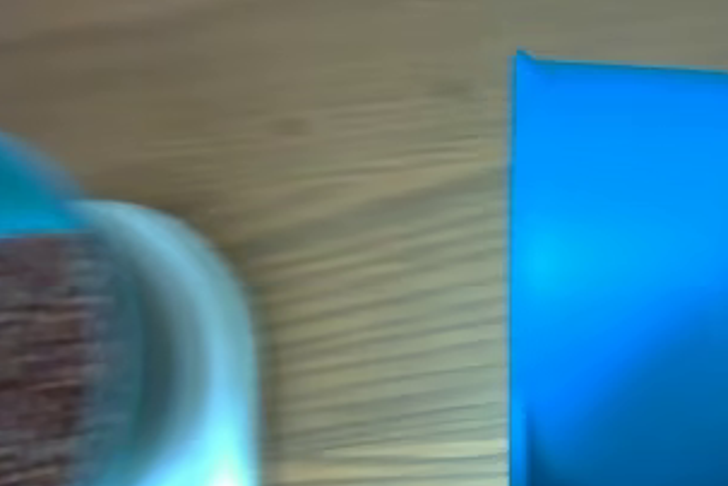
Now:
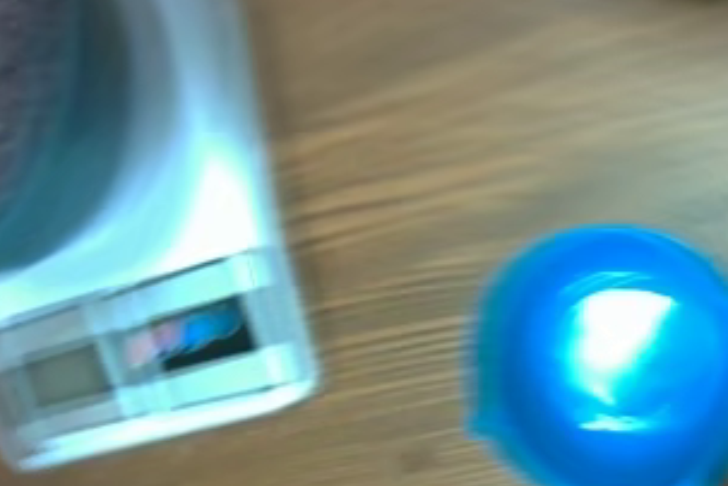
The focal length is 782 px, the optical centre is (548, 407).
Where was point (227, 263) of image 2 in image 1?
out of view
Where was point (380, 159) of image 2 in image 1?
out of view
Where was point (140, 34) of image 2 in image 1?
[177, 375]
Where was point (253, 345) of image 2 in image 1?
out of view
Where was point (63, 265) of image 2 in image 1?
out of view
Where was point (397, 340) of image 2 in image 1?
out of view
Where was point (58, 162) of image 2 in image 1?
out of view
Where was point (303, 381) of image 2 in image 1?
out of view
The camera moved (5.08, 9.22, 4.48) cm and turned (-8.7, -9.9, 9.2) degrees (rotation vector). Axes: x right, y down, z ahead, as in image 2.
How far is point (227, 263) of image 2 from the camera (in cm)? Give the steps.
Match in image 1: out of view, so can't triangulate
Depth by eye ≈ 30.1 cm
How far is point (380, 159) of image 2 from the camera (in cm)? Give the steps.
Match in image 1: out of view, so can't triangulate
Depth by eye ≈ 30.2 cm
